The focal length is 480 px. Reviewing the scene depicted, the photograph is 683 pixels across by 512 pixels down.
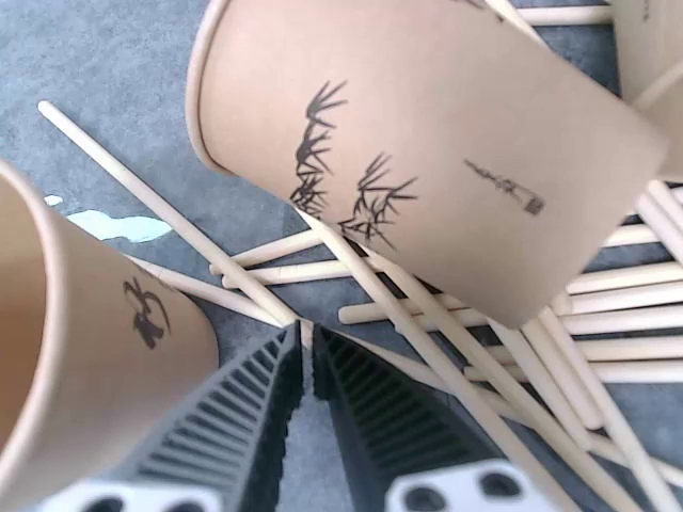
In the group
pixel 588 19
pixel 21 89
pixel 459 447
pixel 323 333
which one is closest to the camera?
pixel 459 447

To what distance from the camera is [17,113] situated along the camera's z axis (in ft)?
0.619

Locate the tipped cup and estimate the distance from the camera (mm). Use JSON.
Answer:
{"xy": [427, 149], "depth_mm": 99}

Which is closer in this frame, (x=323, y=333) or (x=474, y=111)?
(x=474, y=111)

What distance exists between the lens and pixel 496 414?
0.447ft

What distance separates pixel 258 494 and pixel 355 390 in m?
0.029

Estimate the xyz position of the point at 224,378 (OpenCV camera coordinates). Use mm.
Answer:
(-25, 26, 105)

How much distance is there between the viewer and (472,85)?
0.094 meters

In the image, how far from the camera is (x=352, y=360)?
11.6 centimetres

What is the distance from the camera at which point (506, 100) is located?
9.4 cm

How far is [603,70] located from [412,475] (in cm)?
15.0

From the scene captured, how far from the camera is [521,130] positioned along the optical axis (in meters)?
0.094

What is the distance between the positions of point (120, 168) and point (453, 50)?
12.5cm

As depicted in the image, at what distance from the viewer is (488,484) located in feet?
0.247

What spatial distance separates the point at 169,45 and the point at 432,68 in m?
0.129

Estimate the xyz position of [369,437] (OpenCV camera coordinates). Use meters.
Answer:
(0.006, 0.033, 0.087)

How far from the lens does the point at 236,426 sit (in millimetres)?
89

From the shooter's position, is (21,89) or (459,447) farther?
(21,89)
